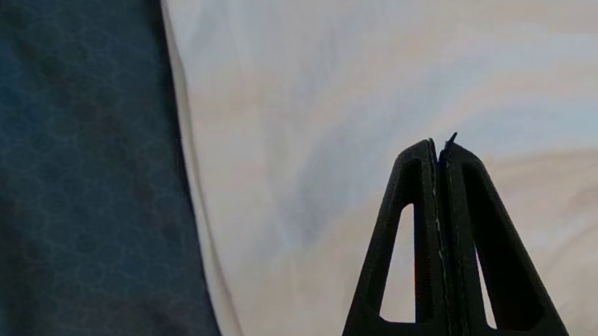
The distance between the camera and the spot at pixel <237, 246> comes out to 7.9 inches.
The spot at pixel <263, 166> appears at a camera distance of 7.9 inches.
In the depth comparison of the spot at pixel <180, 167> and the spot at pixel <517, 143>, the closer one is the spot at pixel <180, 167>.
In the depth comparison of the spot at pixel <476, 5> and the spot at pixel <72, 269>, the closer one is the spot at pixel <72, 269>.
Of the two, the spot at pixel <141, 224> and the white cloth @ <521, 39>, the farther is the white cloth @ <521, 39>.
